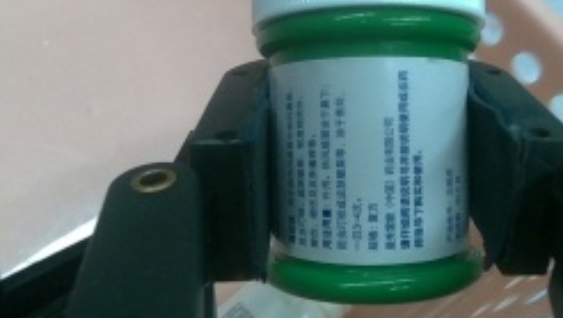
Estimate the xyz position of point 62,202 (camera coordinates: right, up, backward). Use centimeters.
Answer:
(-7.2, -1.4, -17.5)

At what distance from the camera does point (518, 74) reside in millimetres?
127

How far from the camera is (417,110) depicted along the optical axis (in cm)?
8.5

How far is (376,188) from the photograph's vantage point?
8.5 cm

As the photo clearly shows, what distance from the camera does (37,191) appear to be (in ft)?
0.577

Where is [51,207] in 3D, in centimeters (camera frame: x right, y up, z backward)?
(-7.5, -1.6, -17.4)

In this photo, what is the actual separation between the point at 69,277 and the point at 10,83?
14.3 centimetres

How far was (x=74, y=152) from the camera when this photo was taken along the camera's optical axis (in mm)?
182

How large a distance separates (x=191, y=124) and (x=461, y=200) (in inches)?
4.78

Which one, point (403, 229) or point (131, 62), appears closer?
point (403, 229)

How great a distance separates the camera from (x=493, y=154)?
0.274 ft

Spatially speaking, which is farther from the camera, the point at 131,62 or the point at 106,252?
the point at 131,62

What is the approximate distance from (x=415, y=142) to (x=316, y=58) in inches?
0.91

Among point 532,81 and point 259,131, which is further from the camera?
point 532,81

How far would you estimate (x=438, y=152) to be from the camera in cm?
8.7

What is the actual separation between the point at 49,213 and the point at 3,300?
0.114 m

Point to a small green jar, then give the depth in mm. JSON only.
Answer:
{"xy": [371, 133], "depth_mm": 85}

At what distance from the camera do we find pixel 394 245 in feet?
0.279
